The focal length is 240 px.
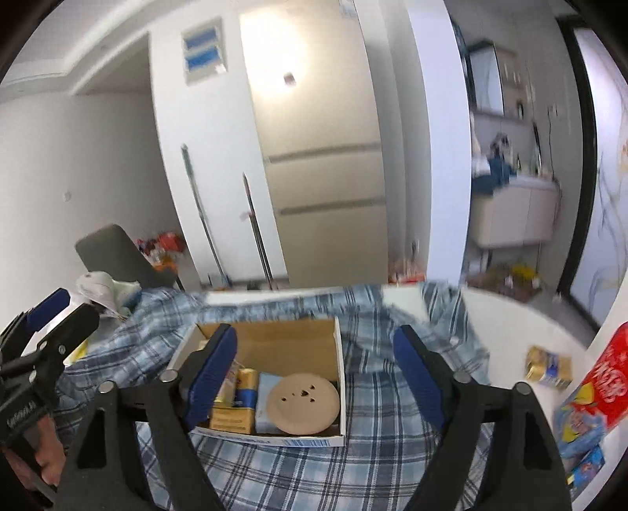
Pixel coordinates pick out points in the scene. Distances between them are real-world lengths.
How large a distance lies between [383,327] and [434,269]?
1.092 m

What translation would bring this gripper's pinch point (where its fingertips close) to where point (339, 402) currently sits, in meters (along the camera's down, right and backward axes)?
(0.116, 0.028, -0.101)

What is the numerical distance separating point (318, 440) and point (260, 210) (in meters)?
1.562

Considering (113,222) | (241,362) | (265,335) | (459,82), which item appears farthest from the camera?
(113,222)

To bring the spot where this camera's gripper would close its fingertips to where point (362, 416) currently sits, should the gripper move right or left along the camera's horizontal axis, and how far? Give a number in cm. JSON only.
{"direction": "right", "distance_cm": 5.8}

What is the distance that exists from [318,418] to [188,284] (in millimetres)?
2155

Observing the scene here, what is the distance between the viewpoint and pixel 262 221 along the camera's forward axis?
5.429 ft

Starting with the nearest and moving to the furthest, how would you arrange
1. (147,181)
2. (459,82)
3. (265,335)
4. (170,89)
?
(265,335)
(459,82)
(170,89)
(147,181)

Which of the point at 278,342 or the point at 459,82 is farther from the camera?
the point at 459,82

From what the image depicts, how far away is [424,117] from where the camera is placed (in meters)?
0.924

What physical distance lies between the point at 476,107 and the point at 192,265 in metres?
2.939

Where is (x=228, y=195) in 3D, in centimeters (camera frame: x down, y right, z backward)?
(-46.6, -59.3, -157.9)

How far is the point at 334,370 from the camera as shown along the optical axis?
30.9cm

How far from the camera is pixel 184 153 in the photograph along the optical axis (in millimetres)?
1421

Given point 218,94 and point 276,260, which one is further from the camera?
point 276,260

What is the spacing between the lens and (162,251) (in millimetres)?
2453

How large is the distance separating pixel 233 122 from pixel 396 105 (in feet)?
3.467

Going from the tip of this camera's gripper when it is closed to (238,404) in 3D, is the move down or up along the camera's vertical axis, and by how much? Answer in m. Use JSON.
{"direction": "down", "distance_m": 0.129}

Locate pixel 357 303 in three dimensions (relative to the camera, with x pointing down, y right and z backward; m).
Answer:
(0.074, 0.081, -0.429)

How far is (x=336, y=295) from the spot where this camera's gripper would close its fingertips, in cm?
33.7

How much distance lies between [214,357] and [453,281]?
4.969 ft

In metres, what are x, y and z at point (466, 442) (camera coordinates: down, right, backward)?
(0.049, 0.041, -0.041)

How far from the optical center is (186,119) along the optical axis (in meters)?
1.310

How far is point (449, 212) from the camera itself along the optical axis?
3.588 ft

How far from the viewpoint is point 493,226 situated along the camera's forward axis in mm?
1082

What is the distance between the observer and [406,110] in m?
1.130

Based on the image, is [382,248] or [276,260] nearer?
[382,248]
